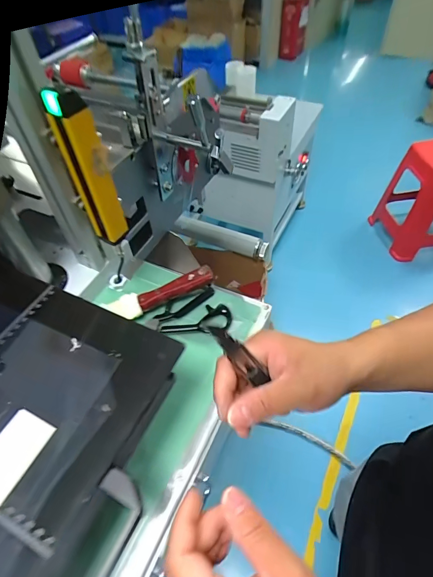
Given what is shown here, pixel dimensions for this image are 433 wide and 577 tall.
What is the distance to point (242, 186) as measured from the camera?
1604mm

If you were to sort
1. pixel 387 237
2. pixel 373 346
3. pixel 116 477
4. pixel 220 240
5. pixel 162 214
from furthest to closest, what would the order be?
pixel 387 237
pixel 220 240
pixel 162 214
pixel 373 346
pixel 116 477

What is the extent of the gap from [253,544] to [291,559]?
0.89 inches

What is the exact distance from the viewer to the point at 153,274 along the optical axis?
1.850ft

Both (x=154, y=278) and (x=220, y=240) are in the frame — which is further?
(x=220, y=240)

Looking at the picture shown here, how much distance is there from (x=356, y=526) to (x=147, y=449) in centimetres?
26.3

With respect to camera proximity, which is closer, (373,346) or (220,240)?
(373,346)

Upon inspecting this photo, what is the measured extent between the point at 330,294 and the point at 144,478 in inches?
71.81

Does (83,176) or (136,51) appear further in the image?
(136,51)

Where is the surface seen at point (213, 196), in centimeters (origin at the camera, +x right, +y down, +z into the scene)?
(-1.3, -45.4, 172.4)

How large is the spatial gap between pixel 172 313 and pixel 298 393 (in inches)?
10.78

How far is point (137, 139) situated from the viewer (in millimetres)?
592

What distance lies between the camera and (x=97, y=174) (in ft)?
1.28

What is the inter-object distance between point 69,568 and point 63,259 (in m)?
0.39

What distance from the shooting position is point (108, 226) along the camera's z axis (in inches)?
17.35

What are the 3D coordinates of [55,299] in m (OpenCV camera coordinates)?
(-0.178, 0.012, 0.387)

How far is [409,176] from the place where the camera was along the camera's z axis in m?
1.90

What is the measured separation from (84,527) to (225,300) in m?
0.32

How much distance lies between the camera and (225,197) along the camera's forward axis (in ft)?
5.65

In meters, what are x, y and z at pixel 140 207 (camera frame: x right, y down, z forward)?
(-0.143, -0.154, 0.662)

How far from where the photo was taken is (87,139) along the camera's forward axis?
0.36 metres

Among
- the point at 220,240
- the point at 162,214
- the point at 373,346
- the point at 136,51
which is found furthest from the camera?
the point at 220,240

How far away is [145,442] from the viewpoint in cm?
39.2
